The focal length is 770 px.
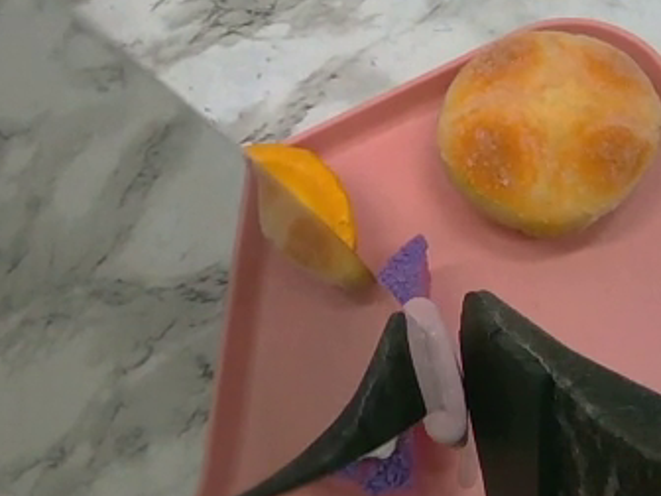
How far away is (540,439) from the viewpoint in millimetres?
96

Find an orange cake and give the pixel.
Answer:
[321, 191]

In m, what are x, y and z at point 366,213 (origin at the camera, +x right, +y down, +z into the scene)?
(0.012, -0.012, 0.258)

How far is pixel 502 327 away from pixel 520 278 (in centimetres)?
12.6

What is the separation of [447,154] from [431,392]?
0.122m

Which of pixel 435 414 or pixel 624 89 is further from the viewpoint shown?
pixel 624 89

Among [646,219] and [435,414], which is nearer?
[435,414]

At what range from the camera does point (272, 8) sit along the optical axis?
0.985 feet

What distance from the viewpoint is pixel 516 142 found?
0.729 feet

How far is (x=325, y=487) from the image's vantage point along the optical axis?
228 millimetres

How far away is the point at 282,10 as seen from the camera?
29.9 centimetres

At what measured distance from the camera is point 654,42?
0.270 m

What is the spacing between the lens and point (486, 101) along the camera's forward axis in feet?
0.750

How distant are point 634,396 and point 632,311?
151 millimetres

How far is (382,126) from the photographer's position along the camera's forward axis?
0.878 feet

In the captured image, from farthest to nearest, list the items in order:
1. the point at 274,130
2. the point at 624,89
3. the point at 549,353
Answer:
the point at 274,130 → the point at 624,89 → the point at 549,353

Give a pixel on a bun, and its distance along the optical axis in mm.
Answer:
(551, 128), 221 mm

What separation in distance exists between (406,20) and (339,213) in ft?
0.322

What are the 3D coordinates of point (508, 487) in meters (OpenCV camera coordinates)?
(0.026, 0.035, 0.114)
